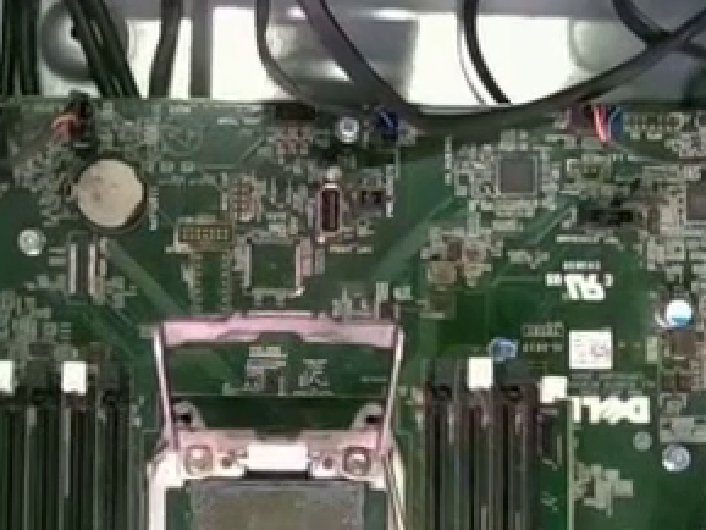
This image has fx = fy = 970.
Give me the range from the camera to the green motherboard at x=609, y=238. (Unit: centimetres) 30.1 cm
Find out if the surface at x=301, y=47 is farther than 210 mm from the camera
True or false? true
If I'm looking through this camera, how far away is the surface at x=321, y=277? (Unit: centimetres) 29.3 cm
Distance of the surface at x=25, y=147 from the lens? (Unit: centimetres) 27.2 cm
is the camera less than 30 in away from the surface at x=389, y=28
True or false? true
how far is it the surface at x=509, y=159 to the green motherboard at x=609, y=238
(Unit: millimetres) 39 mm
